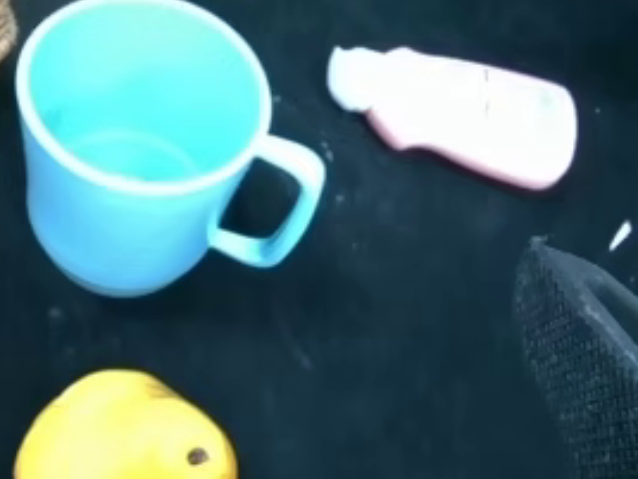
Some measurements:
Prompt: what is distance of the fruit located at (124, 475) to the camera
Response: 20.8 cm.

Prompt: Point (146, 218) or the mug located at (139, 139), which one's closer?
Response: Point (146, 218).

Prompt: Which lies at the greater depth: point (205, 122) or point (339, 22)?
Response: Point (339, 22).

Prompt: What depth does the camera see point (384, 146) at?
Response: 38.8 cm.

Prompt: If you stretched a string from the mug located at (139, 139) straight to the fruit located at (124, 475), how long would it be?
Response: 15.0 cm.

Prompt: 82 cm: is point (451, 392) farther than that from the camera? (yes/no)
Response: No.

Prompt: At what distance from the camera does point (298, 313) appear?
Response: 32.8 cm.

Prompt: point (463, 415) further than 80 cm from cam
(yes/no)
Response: No.

